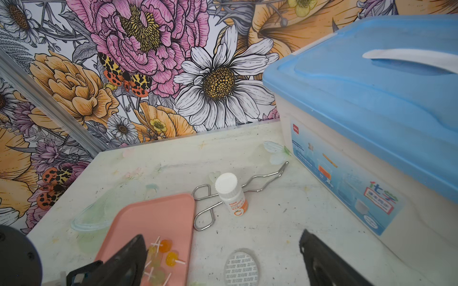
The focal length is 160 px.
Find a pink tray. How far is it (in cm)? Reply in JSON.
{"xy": [163, 217], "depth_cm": 37.2}
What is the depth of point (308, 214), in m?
0.285
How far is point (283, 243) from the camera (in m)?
0.267
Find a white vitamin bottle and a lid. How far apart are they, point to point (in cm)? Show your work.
White vitamin bottle: at (229, 191), depth: about 26.8 cm
Lid: at (385, 98), depth: about 16.5 cm
Gap in the image plane: about 19.5 cm
Depth gap = 26.8 - 16.5 = 10.3 cm
Total distance = sqrt(gap in the image plane^2 + depth gap^2) = sqrt(19.5^2 + 10.3^2) = 22.1 cm
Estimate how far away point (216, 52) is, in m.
0.424
